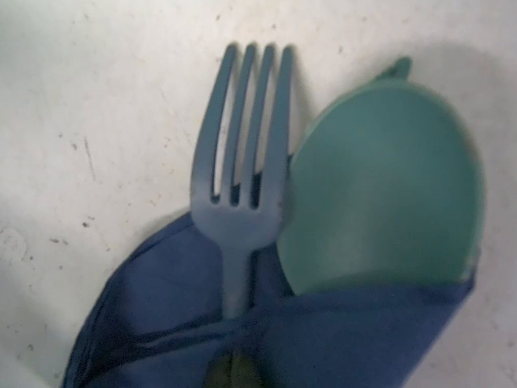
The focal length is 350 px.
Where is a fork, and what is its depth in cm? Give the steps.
Pixel: (238, 221)
Edge pixels: (191, 176), (284, 185)
Size in the image = sqrt((284 - 191)^2 + (185 - 176)^2) = 93 px
True size ≈ 2.3 cm
Depth = focal length * true size / size in the image = 350 * 2.3 / 93 = 8.7 cm
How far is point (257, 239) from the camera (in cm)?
8.5
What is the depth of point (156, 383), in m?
0.096
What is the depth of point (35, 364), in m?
0.125
